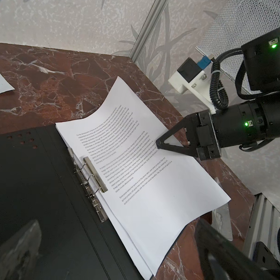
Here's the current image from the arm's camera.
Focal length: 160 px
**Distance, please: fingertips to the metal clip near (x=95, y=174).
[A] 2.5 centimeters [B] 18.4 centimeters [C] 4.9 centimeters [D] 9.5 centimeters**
[B] 18.4 centimeters

